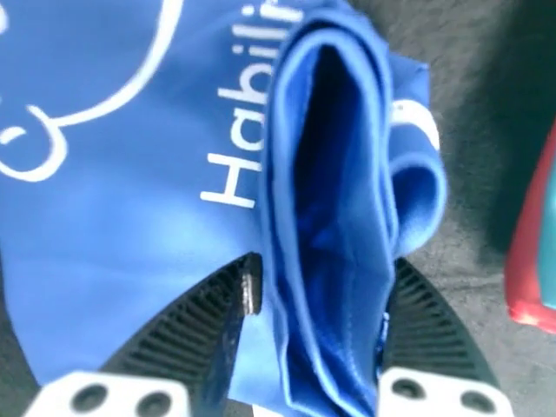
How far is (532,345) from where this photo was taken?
17.9 centimetres

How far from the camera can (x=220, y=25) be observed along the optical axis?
124mm

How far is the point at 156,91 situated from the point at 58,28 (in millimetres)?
35

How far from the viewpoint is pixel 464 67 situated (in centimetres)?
13.1

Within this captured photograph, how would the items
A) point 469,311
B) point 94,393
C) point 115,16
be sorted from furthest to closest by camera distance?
point 469,311
point 115,16
point 94,393

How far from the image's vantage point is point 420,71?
13.0 centimetres

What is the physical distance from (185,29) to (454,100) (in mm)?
92

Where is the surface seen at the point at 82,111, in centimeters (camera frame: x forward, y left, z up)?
(14.5, 7.0, 3.3)

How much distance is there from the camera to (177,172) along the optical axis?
0.153 meters

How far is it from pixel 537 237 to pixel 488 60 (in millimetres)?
61

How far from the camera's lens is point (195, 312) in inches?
3.93

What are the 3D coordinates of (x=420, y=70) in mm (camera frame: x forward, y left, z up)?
(130, -48, 43)

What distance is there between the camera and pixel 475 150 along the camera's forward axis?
5.61 inches

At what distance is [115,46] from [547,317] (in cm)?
17.5

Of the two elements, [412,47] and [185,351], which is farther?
[412,47]

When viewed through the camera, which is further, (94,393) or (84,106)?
(84,106)

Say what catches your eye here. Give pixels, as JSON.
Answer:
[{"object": "blue shirt", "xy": [131, 174]}]

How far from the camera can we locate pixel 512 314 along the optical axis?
0.149m
